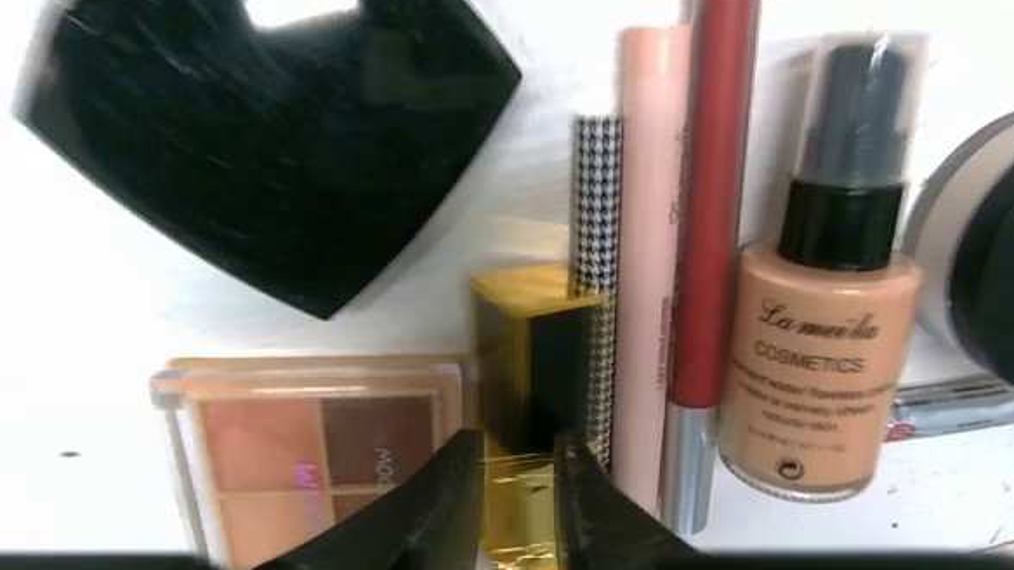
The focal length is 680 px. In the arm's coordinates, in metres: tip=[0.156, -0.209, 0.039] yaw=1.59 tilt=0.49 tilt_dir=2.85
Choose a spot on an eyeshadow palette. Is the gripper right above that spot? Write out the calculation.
Eyeshadow palette: at (285, 442)
Where the gripper would land: (514, 440)
Offset right in the image ~ -0.052 m
Offset up in the image ~ -0.002 m
Image right, in the arm's axes = (cos(yaw), sin(yaw)) = (cos(1.59), sin(1.59)) = (-0.019, 1.000)
Image up, in the arm's axes = (-sin(yaw), cos(yaw)) = (-1.000, -0.019)
Move = offset right * image right + offset up * image up = -0.052 * (-0.019, 1.000) + (-0.002) * (-1.000, -0.019) = (0.003, -0.052) m
New position = tip + move = (0.156, -0.209) + (0.003, -0.052) = (0.159, -0.261) m
Length of the move = sqrt(0.003**2 + (-0.052)**2) = 0.052 m
Lined up (within 0.02 m)? 0.052 >= 0.02, so no
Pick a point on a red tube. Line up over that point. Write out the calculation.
Red tube: at (730, 6)
Where the gripper would land: (514, 440)
Offset right in the image ~ 0.044 m
Offset up in the image ~ 0.087 m
Image right, in the arm's axes = (cos(yaw), sin(yaw)) = (cos(1.59), sin(1.59)) = (-0.019, 1.000)
Image up, in the arm's axes = (-sin(yaw), cos(yaw)) = (-1.000, -0.019)
Move = offset right * image right + offset up * image up = 0.044 * (-0.019, 1.000) + 0.087 * (-1.000, -0.019) = (-0.088, 0.042) m
New position = tip + move = (0.156, -0.209) + (-0.088, 0.042) = (0.068, -0.167) m
Length of the move = sqrt((-0.088)**2 + 0.042**2) = 0.098 m
Already lined up (within 0.02 m)? 0.098 >= 0.02, so no
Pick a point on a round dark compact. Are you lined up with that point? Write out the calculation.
Round dark compact: at (1007, 233)
Where the gripper would land: (514, 440)
Offset right in the image ~ 0.101 m
Offset up in the image ~ 0.045 m
Image right, in the arm's axes = (cos(yaw), sin(yaw)) = (cos(1.59), sin(1.59)) = (-0.019, 1.000)
Image up, in the arm's axes = (-sin(yaw), cos(yaw)) = (-1.000, -0.019)
Move = offset right * image right + offset up * image up = 0.101 * (-0.019, 1.000) + 0.045 * (-1.000, -0.019) = (-0.047, 0.100) m
New position = tip + move = (0.156, -0.209) + (-0.047, 0.100) = (0.109, -0.109) m
Length of the move = sqrt((-0.047)**2 + 0.100**2) = 0.110 m
Lined up (within 0.02 m)? 0.110 >= 0.02, so no
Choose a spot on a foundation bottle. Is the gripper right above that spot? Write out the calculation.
Foundation bottle: at (825, 294)
Where the gripper would land: (514, 440)
Offset right in the image ~ 0.061 m
Offset up in the image ~ 0.036 m
Image right, in the arm's axes = (cos(yaw), sin(yaw)) = (cos(1.59), sin(1.59)) = (-0.019, 1.000)
Image up, in the arm's axes = (-sin(yaw), cos(yaw)) = (-1.000, -0.019)
Move = offset right * image right + offset up * image up = 0.061 * (-0.019, 1.000) + 0.036 * (-1.000, -0.019) = (-0.037, 0.060) m
New position = tip + move = (0.156, -0.209) + (-0.037, 0.060) = (0.119, -0.149) m
Length of the move = sqrt((-0.037)**2 + 0.060**2) = 0.070 m
Lined up (within 0.02 m)? 0.070 >= 0.02, so no
